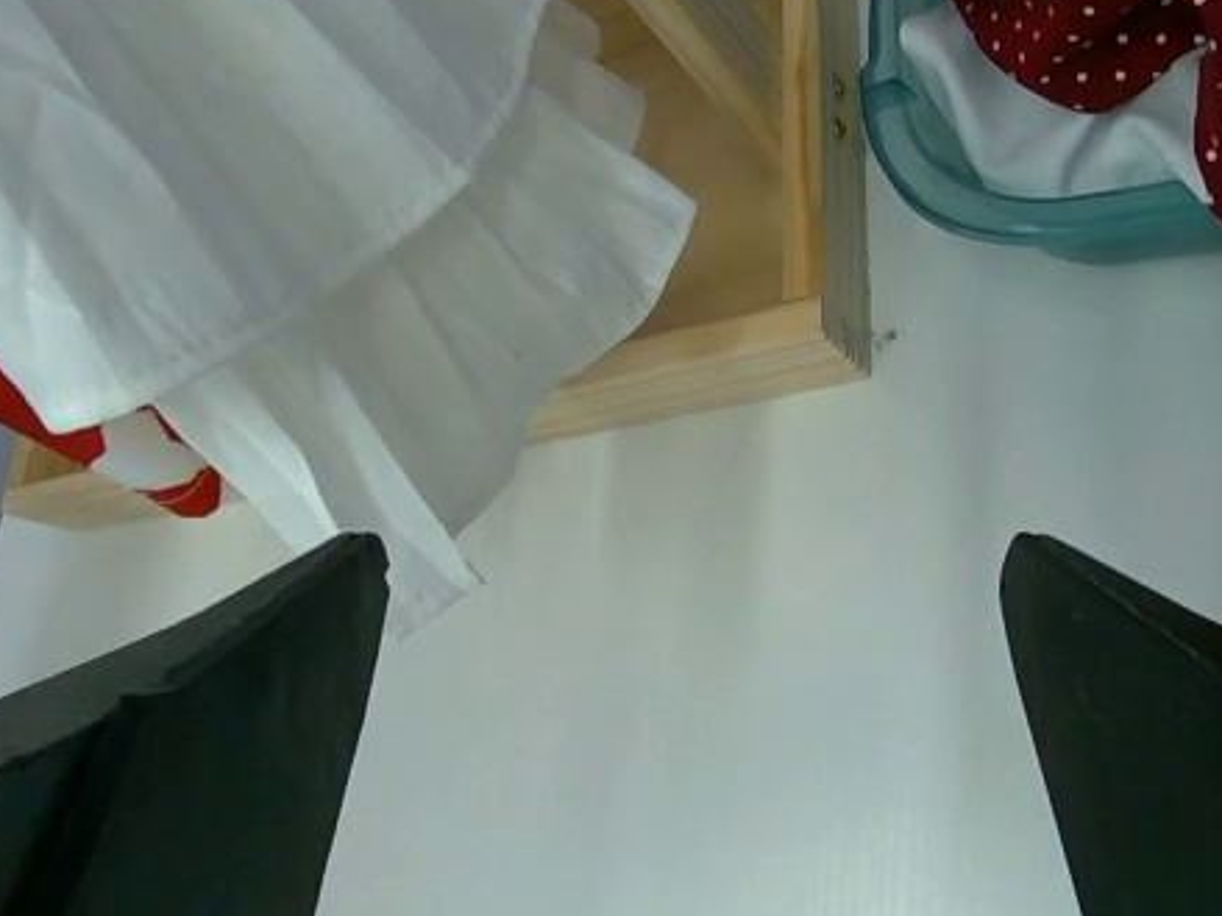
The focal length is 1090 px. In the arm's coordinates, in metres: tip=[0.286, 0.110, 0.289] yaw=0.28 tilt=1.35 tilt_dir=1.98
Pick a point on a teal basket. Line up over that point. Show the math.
Teal basket: pixel (1159, 218)
Where the gripper would land: (1122, 778)
Error right in the image ≈ 0.055 m
Error up in the image ≈ 0.157 m
Image right, in the arm's axes = (cos(yaw), sin(yaw)) = (cos(0.28), sin(0.28)) = (0.961, 0.276)
Image up, in the arm's axes = (-sin(yaw), cos(yaw)) = (-0.276, 0.961)
Move = error right × image right + error up × image up = 0.055 × (0.961, 0.276) + 0.157 × (-0.276, 0.961) = (0.010, 0.166) m
Target = tip + move = (0.286, 0.110) + (0.010, 0.166) = (0.296, 0.276) m
Length of the move = √(0.010² + 0.166²) = 0.166 m
Lined up already (within 0.02 m)? 0.166 ≥ 0.02, so no
